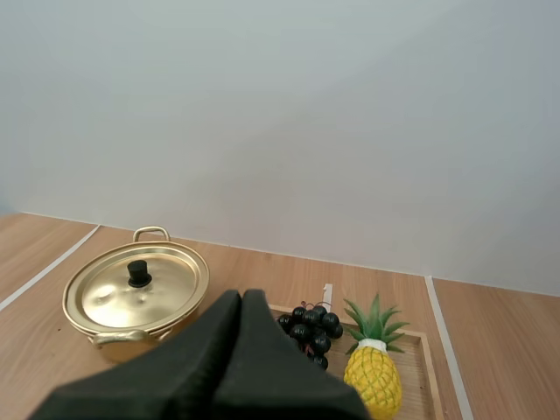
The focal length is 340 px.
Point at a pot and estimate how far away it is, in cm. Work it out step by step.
Location: (136, 293)
Endpoints: (83, 333), (193, 250)
Span in pixels = sqrt((193 - 83)**2 + (333 - 250)**2) = 138 px
Real span ~ 16.7 cm
Distance = focal length * real span / span in pixels = 340 * 16.7 / 138 = 41.1 cm
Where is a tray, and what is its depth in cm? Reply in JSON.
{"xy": [430, 368], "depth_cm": 39.3}
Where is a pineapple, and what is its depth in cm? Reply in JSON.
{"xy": [374, 372], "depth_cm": 33.8}
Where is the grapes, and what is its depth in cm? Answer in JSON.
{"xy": [312, 326], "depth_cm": 39.7}
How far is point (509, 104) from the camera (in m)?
0.423
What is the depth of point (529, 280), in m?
0.544
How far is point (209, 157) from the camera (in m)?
0.543
